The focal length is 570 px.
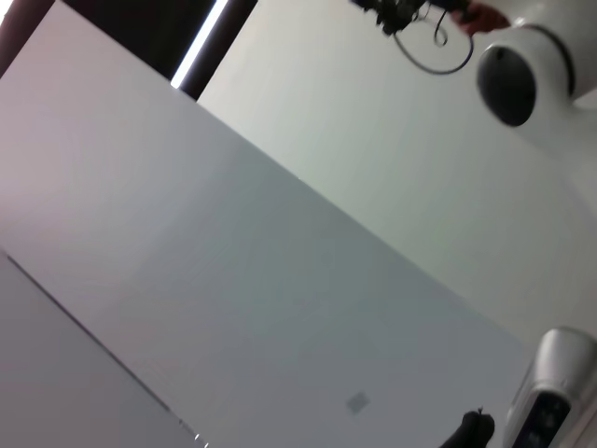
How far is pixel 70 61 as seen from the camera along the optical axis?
1056 millimetres

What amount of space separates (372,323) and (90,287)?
47.1cm

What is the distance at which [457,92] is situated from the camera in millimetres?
1739

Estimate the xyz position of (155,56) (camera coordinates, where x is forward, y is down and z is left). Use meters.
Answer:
(2.531, -0.754, 0.605)

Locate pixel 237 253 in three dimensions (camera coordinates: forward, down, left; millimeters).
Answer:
(886, 42, 86)

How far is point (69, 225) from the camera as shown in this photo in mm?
983

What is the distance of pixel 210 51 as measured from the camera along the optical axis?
2.45m

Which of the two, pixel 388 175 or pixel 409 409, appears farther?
pixel 388 175

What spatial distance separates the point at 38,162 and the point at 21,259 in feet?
0.57

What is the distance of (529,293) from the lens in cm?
159.8

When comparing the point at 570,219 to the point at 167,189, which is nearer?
the point at 167,189

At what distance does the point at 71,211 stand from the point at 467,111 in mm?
1211

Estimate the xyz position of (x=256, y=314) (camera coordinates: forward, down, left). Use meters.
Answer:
(0.859, 0.132, 0.053)

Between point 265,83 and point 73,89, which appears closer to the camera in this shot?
point 73,89

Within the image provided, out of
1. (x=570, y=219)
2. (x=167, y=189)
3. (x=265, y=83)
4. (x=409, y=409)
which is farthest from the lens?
(x=265, y=83)

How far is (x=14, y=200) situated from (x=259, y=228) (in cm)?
46.9

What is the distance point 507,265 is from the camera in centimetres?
162.3

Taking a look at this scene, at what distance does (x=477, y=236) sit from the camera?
1657 millimetres

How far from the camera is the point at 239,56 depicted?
78.26 inches

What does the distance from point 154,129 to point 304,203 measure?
0.31m

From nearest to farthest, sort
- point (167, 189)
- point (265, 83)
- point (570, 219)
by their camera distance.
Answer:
point (167, 189) < point (570, 219) < point (265, 83)

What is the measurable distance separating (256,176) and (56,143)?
0.39m

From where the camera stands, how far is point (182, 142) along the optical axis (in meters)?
0.96
